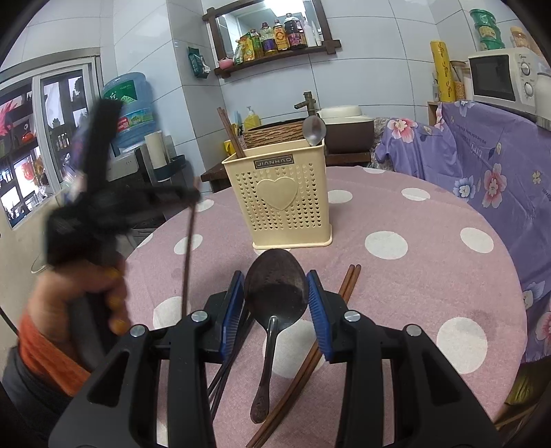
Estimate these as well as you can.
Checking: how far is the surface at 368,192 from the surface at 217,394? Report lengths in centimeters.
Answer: The vector from the surface at 368,192 to the surface at 217,394 has a length of 46.5 cm.
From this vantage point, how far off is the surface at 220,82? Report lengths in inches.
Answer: The surface at 220,82 appears at a camera distance of 44.4 in.
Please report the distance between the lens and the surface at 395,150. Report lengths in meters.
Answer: In this image, the depth of the surface at 395,150 is roughly 0.680 m.
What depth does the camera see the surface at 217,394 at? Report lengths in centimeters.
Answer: The distance from the camera to the surface at 217,394 is 15.1 cm.
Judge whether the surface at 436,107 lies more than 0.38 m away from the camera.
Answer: yes
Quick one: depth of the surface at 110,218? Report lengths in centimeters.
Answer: The distance between the lens and the surface at 110,218 is 9.7 cm.
